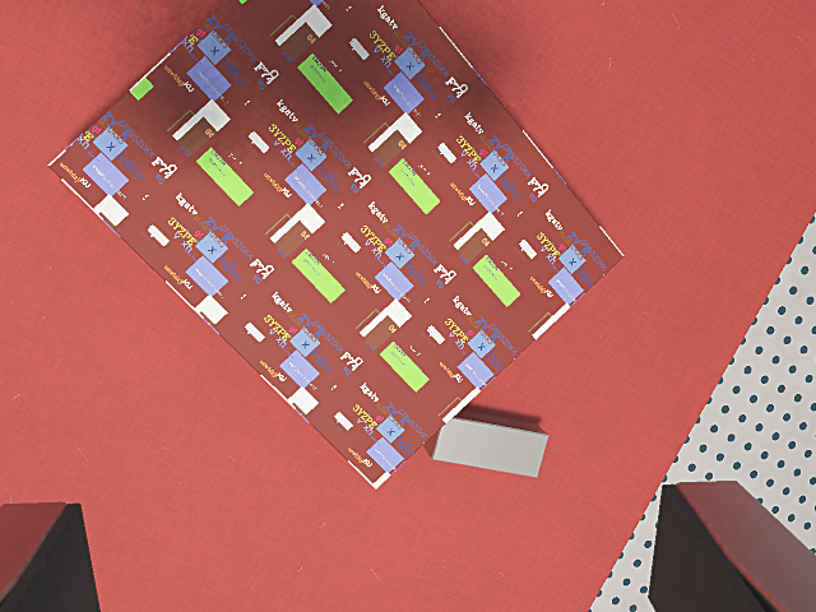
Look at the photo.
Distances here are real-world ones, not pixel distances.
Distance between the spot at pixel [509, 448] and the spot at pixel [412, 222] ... 0.15 metres
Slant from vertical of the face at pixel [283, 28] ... 90°
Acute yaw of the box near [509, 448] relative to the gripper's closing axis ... 15°
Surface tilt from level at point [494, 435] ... 0°
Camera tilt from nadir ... 15°
